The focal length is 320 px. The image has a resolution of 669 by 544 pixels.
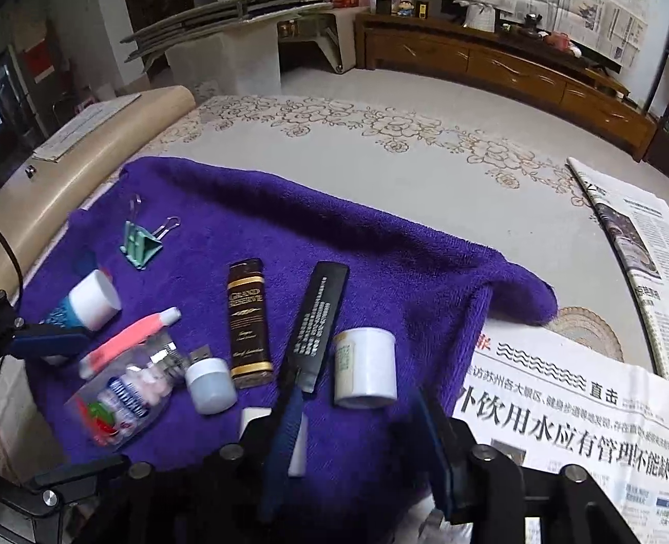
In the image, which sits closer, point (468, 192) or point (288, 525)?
point (288, 525)

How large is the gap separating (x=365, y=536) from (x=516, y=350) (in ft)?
0.432

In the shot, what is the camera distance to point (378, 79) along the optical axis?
1549mm

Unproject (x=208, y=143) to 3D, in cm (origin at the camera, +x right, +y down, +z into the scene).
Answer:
(-15.3, -15.9, 34.2)

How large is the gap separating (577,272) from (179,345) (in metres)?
0.285

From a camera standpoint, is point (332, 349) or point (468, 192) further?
point (468, 192)

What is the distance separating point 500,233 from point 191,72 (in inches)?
65.43

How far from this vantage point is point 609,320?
0.164 meters

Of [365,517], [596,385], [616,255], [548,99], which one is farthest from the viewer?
[548,99]

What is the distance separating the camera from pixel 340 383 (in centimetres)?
13.3

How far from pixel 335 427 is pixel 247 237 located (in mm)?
145

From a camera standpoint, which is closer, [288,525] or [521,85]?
[288,525]

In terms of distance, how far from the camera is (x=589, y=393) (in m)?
0.135

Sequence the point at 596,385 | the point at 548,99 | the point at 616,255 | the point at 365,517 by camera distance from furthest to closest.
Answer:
1. the point at 548,99
2. the point at 616,255
3. the point at 596,385
4. the point at 365,517

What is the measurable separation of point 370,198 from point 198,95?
1596mm

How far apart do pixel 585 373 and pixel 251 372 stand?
199 millimetres

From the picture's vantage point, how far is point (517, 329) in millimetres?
168

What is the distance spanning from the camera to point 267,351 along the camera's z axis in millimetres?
160

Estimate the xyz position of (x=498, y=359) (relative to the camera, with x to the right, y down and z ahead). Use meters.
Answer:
(0.093, 0.048, 0.158)

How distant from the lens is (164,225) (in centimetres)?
24.5

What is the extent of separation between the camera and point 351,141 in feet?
1.008

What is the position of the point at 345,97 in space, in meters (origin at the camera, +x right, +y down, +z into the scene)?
(0.041, -0.869, 1.401)

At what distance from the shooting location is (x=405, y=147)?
29.4cm
